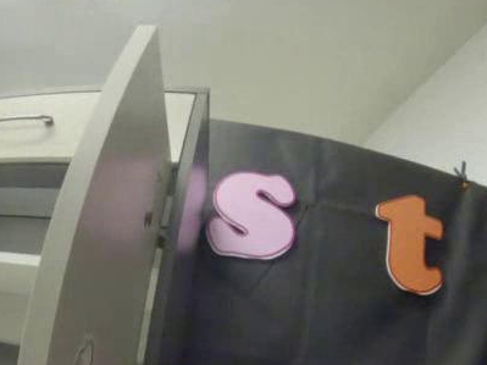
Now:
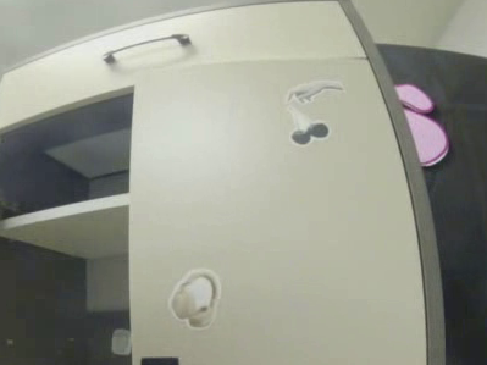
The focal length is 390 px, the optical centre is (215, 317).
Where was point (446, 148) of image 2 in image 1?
[290, 243]
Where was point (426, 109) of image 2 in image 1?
[286, 202]
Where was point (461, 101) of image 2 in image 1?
[327, 199]
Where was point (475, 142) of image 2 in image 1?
[325, 240]
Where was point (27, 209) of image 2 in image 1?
out of view
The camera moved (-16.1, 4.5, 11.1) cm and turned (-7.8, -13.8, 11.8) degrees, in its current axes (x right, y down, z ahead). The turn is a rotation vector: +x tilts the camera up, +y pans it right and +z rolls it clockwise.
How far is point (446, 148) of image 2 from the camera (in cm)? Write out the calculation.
In image 1: (290, 243)
Lens distortion: too large to triangulate
Depth by eye ≈ 61.1 cm
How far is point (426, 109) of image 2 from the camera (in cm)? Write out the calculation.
In image 1: (286, 202)
Lens distortion: too large to triangulate
Depth by eye ≈ 61.8 cm
